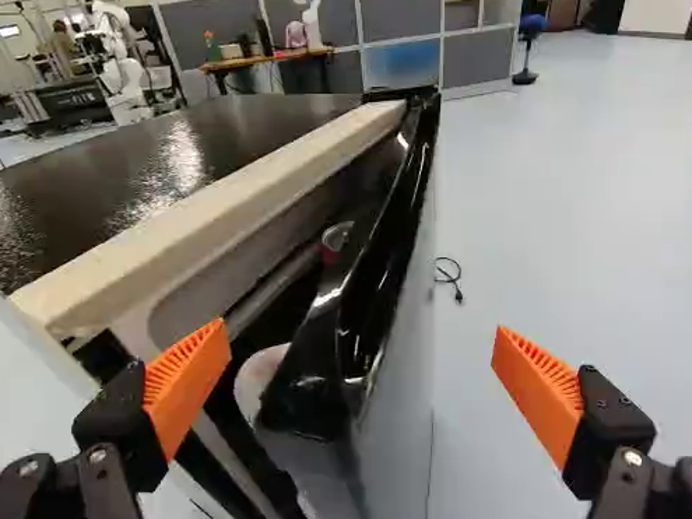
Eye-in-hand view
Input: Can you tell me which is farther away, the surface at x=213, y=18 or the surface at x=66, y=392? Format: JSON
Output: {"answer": "surface at x=213, y=18"}
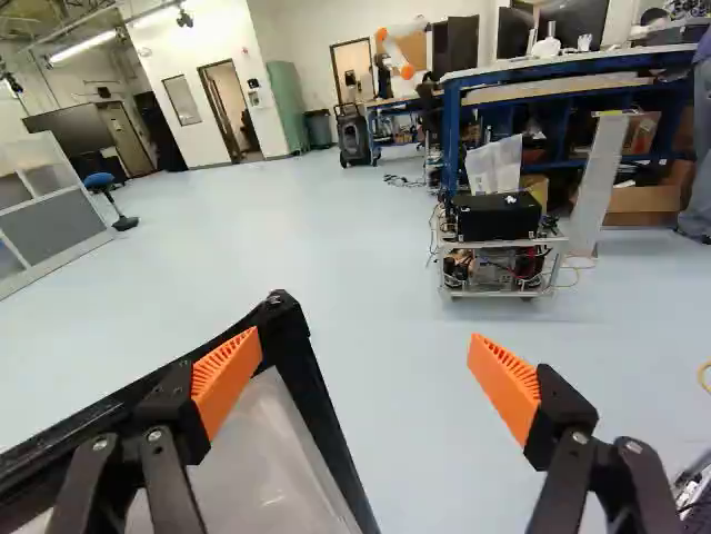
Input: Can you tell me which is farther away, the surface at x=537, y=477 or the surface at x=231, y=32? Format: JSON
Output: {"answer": "surface at x=231, y=32"}
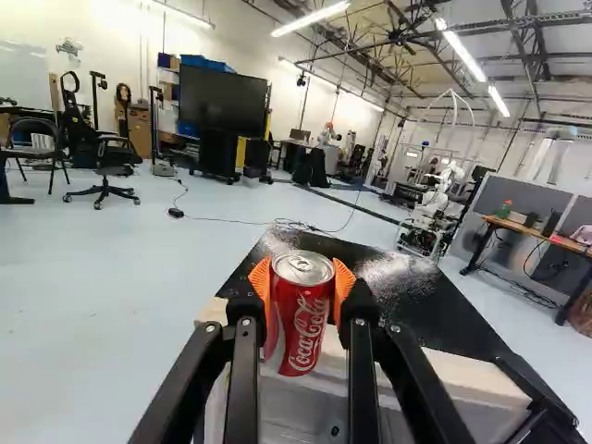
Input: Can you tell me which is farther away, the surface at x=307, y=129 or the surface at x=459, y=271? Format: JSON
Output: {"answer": "surface at x=307, y=129"}
